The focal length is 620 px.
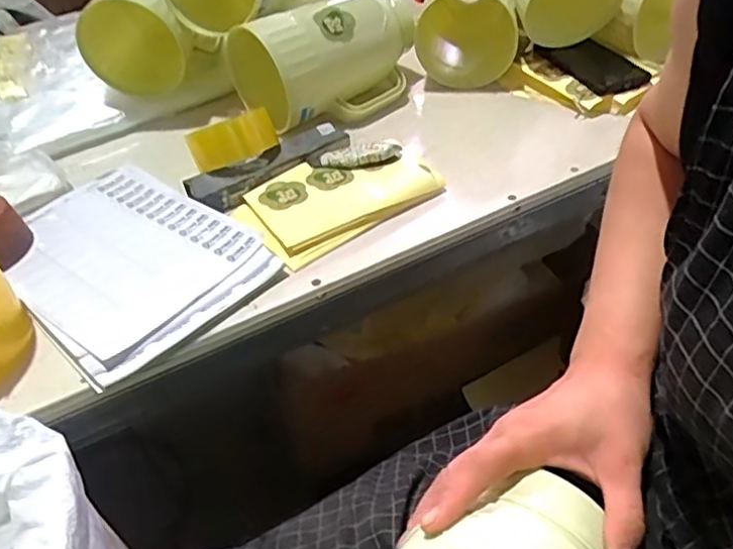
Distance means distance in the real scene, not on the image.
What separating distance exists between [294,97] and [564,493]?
56.2 centimetres

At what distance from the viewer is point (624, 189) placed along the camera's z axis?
0.459 meters

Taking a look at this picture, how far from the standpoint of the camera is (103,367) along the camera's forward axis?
0.533m

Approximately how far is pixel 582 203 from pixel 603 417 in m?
0.421

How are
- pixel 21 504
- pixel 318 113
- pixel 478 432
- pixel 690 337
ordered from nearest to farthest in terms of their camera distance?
pixel 690 337 < pixel 21 504 < pixel 478 432 < pixel 318 113

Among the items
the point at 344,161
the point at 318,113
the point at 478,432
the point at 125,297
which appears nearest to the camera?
the point at 478,432

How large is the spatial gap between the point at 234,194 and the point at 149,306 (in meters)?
0.187

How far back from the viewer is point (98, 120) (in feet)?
2.858

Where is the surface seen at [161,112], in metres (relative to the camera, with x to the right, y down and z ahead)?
(-0.288, -0.227, 0.873)

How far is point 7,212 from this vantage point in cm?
67.4

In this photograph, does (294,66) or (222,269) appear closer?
(222,269)

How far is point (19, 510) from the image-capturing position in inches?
15.84

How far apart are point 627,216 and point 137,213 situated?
51.8cm

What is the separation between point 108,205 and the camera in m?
0.725

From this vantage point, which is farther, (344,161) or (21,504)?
(344,161)

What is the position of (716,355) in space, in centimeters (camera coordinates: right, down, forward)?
(15.4, 3.6, 27.1)

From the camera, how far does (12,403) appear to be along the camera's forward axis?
0.532 metres

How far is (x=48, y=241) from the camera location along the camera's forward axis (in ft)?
2.262

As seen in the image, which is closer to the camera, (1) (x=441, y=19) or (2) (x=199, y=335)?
(2) (x=199, y=335)

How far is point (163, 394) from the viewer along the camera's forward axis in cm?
58.6

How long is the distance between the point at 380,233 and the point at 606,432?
1.151ft

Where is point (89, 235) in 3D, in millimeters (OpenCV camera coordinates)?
(-305, -43, 687)

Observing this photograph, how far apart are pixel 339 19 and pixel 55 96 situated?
0.428 meters
